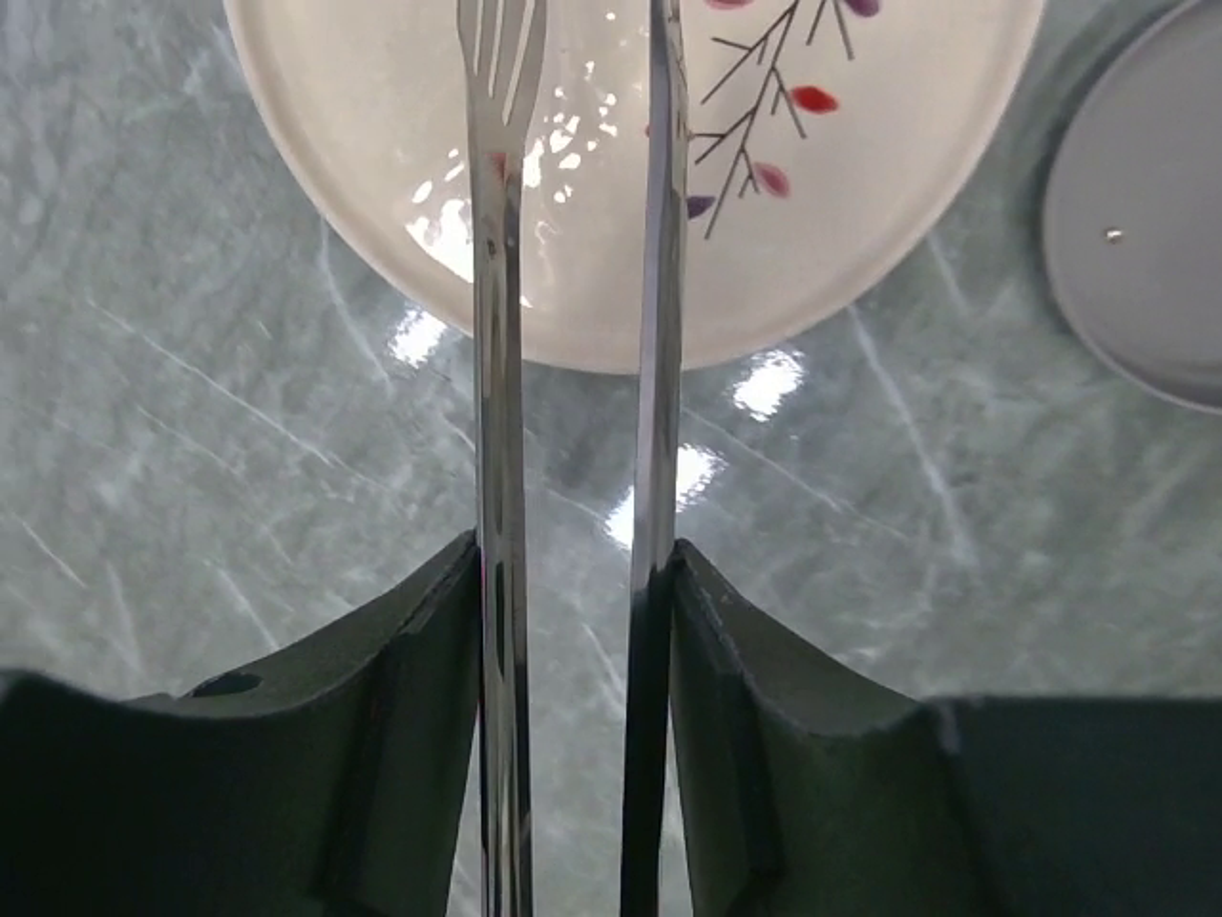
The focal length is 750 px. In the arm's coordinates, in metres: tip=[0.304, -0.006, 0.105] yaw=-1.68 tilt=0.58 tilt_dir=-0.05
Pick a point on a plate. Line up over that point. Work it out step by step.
Plate: pixel (1135, 182)
Where the gripper would land: (605, 427)
Offset right in the picture ≈ 0.154 m
Offset up in the picture ≈ 0.076 m
Picture right, in the arm's axes = (cos(yaw), sin(yaw)) = (cos(-1.68), sin(-1.68)) = (-0.109, -0.994)
Picture up, in the arm's axes = (-sin(yaw), cos(yaw)) = (0.994, -0.109)
Move = offset right × picture right + offset up × picture up = 0.154 × (-0.109, -0.994) + 0.076 × (0.994, -0.109) = (0.059, -0.161) m
Goal = tip + move = (0.304, -0.006) + (0.059, -0.161) = (0.363, -0.167) m
Distance to move = √(0.059² + (-0.161)²) = 0.171 m
Lined up before moving (within 0.02 m)? 0.171 ≥ 0.02, so no
